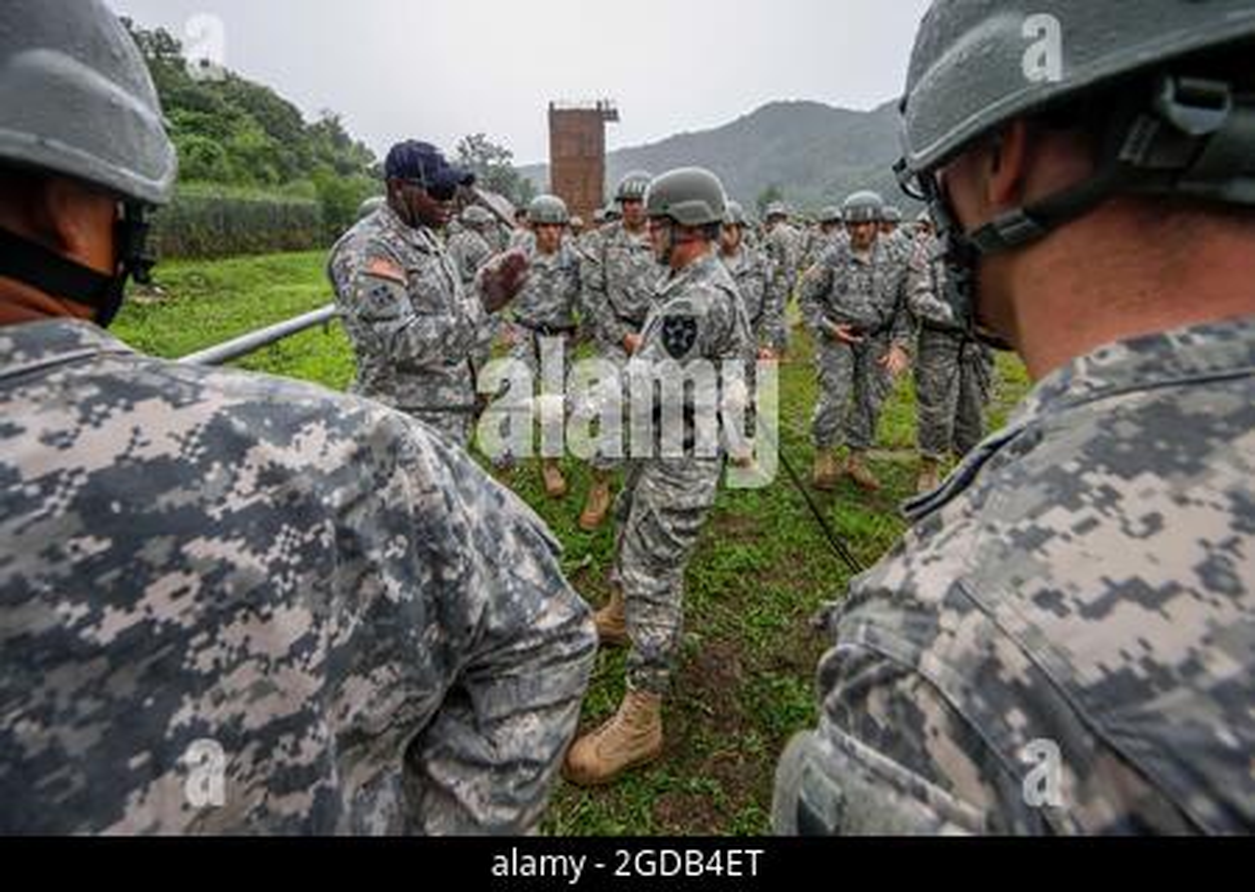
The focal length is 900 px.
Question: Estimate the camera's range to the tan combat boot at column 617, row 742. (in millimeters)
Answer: 2398 mm

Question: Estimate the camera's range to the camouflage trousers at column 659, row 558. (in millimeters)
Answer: 2495 mm

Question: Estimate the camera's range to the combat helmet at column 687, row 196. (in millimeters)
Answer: 2586 mm

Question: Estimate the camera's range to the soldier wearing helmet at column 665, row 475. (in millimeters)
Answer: 2502 mm

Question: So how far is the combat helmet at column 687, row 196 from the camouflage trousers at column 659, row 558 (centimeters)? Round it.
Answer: 103 cm

